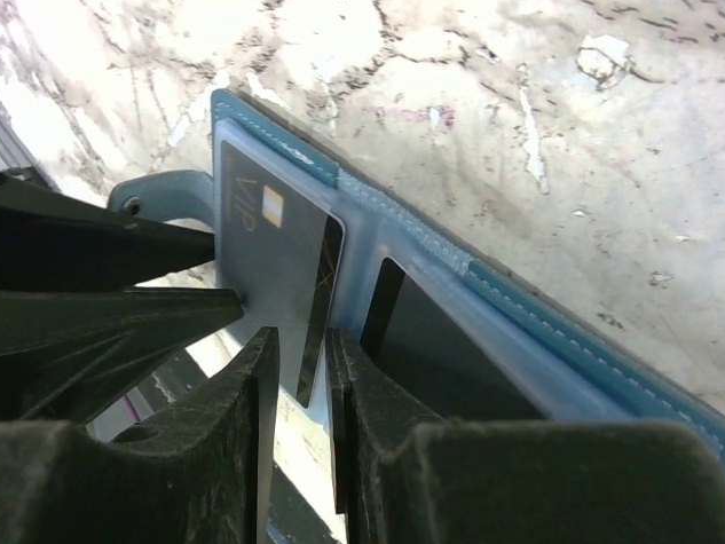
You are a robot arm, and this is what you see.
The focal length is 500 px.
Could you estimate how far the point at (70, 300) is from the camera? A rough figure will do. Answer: 136 mm
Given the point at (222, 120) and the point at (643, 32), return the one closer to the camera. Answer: The point at (643, 32)
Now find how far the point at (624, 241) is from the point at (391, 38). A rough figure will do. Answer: 64 mm
